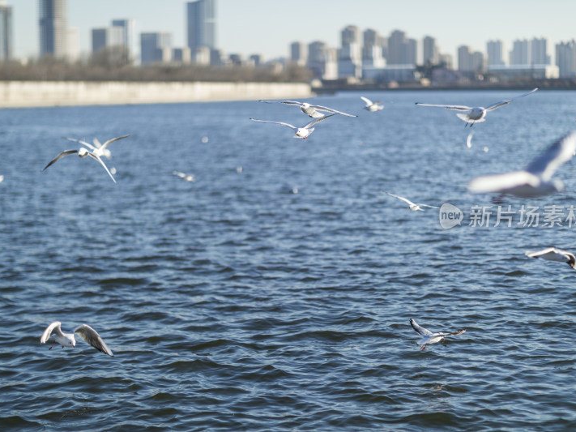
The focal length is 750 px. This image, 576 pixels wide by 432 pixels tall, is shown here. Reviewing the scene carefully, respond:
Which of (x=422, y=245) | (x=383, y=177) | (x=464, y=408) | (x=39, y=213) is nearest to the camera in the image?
(x=464, y=408)

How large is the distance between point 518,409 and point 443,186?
3136cm

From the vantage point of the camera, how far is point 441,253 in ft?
91.4

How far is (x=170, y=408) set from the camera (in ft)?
51.7

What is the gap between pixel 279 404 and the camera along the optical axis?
15737mm

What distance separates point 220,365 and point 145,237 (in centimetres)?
1525

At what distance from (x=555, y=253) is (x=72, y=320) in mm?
13534

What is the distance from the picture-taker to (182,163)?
65.5 meters

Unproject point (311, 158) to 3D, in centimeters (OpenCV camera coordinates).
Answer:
(212, -519, 6780)

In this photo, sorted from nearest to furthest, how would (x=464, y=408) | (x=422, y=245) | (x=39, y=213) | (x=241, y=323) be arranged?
(x=464, y=408)
(x=241, y=323)
(x=422, y=245)
(x=39, y=213)

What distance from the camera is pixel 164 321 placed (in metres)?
21.1

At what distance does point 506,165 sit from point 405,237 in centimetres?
2899

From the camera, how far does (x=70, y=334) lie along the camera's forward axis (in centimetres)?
1452

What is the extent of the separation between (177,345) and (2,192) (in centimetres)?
3103

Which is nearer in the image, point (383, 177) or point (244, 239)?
point (244, 239)

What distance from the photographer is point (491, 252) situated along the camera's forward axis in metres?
27.7

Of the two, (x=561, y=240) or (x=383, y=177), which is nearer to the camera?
(x=561, y=240)

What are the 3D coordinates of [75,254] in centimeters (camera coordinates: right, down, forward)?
(-822, 147, 2919)

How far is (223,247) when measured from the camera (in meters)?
29.8

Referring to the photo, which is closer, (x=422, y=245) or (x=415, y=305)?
(x=415, y=305)

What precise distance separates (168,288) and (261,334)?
18.4ft

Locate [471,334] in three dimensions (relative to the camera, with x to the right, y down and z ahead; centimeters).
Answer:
(470, 302, 1916)

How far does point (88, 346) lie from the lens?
1967 cm
